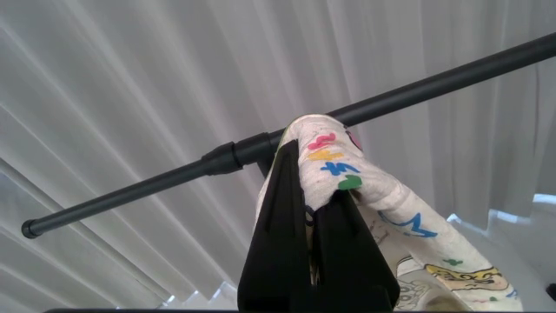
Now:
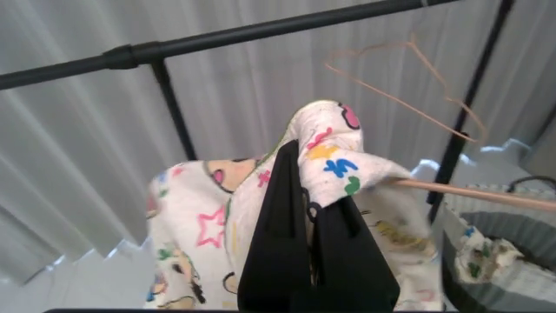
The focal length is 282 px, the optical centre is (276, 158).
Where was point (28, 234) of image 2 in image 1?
[144, 277]
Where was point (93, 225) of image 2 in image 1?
[197, 269]
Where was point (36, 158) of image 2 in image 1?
[146, 213]
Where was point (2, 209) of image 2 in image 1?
[123, 257]
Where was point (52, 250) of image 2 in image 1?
[164, 291]
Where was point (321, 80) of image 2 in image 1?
[436, 100]
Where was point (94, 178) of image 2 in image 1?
[195, 227]
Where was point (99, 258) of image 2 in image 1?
[204, 300]
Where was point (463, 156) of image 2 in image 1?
out of view
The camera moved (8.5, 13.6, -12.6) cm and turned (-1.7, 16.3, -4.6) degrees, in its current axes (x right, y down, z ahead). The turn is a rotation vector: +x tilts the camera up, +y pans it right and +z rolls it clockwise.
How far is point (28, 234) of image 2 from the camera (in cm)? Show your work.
Match in image 1: (144, 277)
Lens distortion: small
Corrected for the turn = (144, 277) rotated by (1.7, -16.3, 4.6) degrees = (19, 274)
Parallax in y = 274 − 234 = 40 px
Pixels from centre = 274 − 158 = 116 px
Depth = (focal length × move down − pixels from centre × move ahead) / parallax = (282 × 13.6 − 116 × (-12.6)) / 40 = (3835.2 − (-1461.6)) / 40 = 5296.8 / 40 = 132.4 cm
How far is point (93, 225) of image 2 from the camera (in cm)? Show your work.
Match in image 1: (197, 269)
Lens distortion: small
Corrected for the turn = (197, 269) rotated by (1.7, -16.3, 4.6) degrees = (92, 263)
Parallax in y = 263 − 225 = 38 px
Pixels from centre = 263 − 158 = 105 px
Depth = (focal length × move down − pixels from centre × move ahead) / parallax = (282 × 13.6 − 105 × (-12.6)) / 38 = (3835.2 − (-1323)) / 38 = 5158.2 / 38 = 135.7 cm
